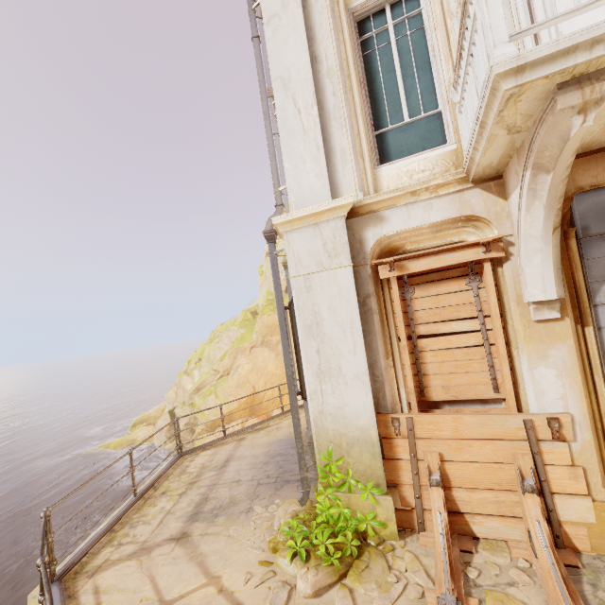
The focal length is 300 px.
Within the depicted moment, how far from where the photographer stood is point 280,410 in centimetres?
3020

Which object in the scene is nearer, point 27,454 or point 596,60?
point 596,60

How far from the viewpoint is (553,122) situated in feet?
7.84

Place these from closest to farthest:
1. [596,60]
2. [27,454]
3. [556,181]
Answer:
[596,60] < [556,181] < [27,454]

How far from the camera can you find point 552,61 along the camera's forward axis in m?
2.09

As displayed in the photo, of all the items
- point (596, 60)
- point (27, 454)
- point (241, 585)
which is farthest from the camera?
point (27, 454)

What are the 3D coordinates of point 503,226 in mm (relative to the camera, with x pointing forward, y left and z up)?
(3836, -2547, 965)

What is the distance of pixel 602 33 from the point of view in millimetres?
1956

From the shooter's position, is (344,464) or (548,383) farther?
(344,464)

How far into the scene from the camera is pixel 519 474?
3654 millimetres

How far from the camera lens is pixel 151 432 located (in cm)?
3603

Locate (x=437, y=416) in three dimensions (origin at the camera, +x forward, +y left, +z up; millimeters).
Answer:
(4082, -1818, -1537)

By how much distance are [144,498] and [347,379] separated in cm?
510

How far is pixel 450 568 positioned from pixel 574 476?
5.88ft

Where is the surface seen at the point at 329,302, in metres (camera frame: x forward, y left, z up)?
(4.46, -0.40, -0.01)

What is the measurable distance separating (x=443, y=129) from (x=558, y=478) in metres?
4.83

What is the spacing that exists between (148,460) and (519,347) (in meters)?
36.7

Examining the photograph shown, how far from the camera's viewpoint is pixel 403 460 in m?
4.25

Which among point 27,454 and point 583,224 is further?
point 27,454

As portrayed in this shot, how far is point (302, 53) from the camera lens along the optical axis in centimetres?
475

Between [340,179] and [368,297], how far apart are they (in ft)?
6.10

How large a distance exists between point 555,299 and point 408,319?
168 cm

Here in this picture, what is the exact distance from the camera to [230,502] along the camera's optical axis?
559 centimetres
